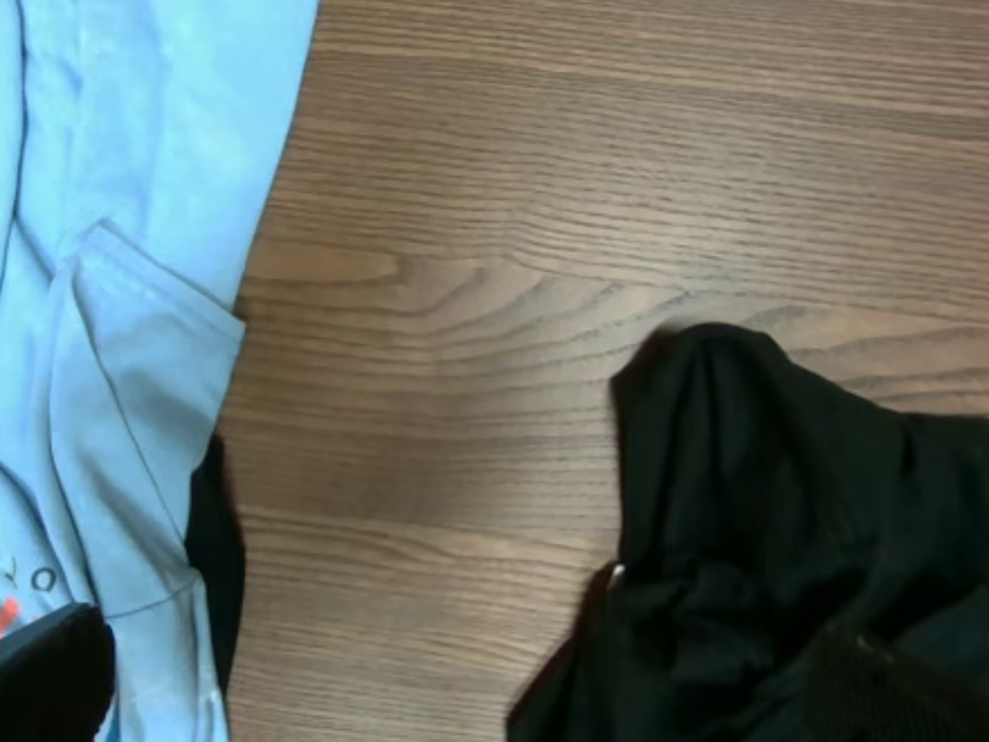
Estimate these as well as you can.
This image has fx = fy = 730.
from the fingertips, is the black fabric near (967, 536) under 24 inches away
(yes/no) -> yes
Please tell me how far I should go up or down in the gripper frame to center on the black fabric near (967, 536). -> down by 5.3 inches
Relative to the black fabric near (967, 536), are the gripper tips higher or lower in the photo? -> lower
